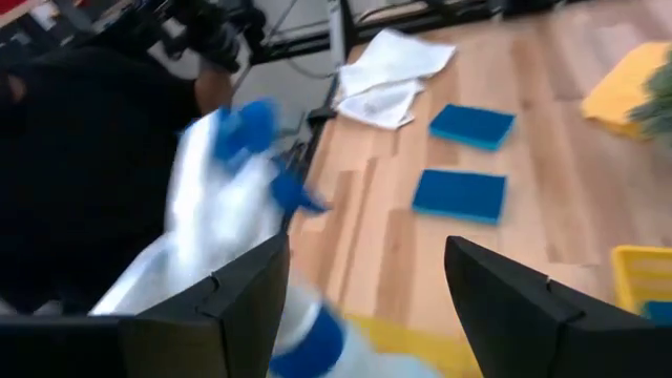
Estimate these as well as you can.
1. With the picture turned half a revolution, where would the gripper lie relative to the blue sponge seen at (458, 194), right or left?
right
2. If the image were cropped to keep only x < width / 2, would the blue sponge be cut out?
yes
